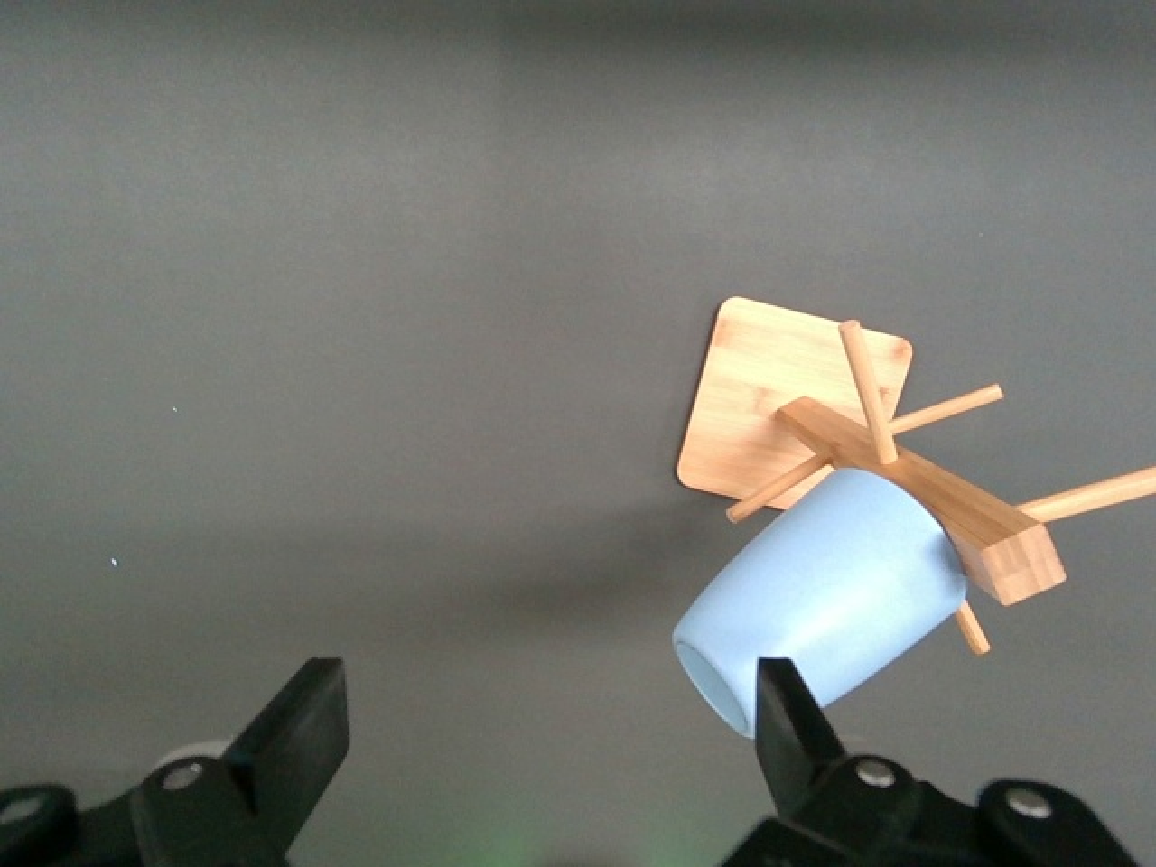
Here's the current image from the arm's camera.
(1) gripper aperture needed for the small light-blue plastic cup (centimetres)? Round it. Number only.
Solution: 7
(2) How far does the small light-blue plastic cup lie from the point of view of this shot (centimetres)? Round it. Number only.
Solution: 28
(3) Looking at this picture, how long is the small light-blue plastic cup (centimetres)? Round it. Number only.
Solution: 12
